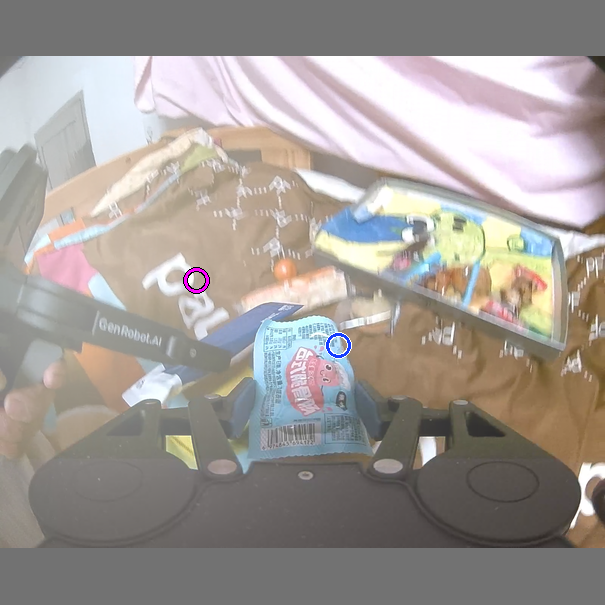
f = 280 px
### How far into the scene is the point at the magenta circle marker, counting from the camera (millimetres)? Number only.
352

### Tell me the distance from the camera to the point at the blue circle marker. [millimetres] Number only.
155

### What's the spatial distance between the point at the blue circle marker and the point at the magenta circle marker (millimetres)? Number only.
264

